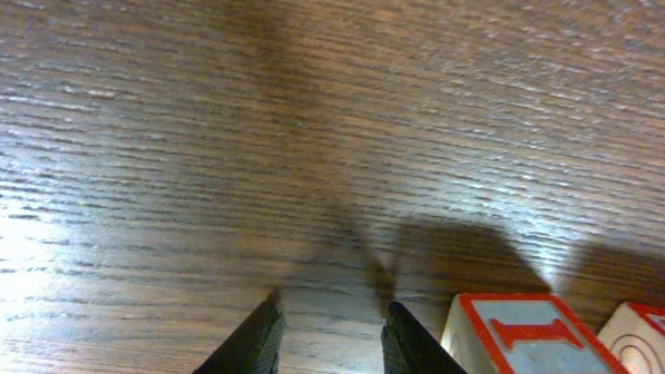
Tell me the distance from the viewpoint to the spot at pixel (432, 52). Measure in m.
About 0.072 meters
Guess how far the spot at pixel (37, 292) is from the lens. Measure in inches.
About 3.5 inches
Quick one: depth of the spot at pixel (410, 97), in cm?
About 7.5 centimeters
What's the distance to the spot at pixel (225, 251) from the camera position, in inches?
About 3.4 inches
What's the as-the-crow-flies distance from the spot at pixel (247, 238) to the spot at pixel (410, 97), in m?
About 0.049 meters
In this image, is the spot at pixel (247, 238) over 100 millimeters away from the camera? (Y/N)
N
